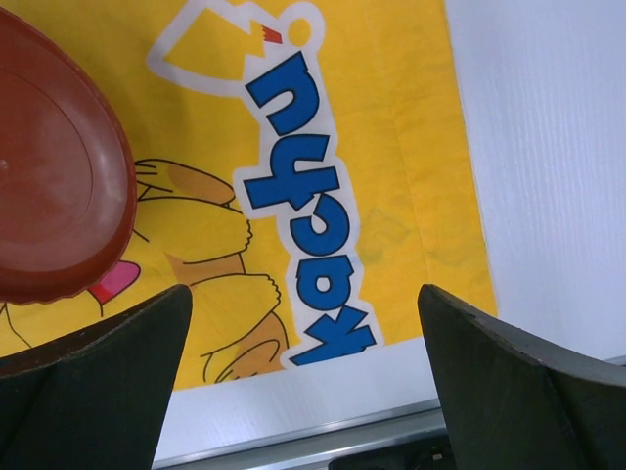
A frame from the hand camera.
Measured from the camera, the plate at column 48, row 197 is 25.6 centimeters away.
